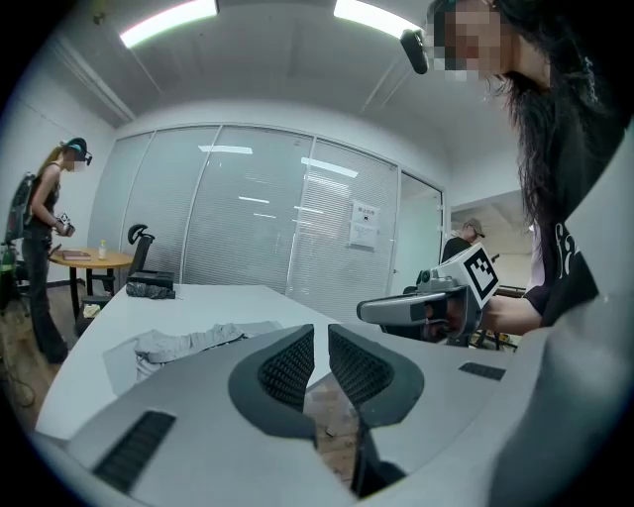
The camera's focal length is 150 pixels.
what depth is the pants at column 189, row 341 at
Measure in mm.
329 millimeters
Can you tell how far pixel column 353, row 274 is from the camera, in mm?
1486 millimeters
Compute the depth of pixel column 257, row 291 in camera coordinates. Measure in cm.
102.6 centimeters
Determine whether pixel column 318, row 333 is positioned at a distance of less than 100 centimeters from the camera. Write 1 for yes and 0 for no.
1
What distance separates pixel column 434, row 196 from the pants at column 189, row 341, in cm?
275.6 centimeters
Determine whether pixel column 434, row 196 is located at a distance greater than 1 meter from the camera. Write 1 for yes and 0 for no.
1
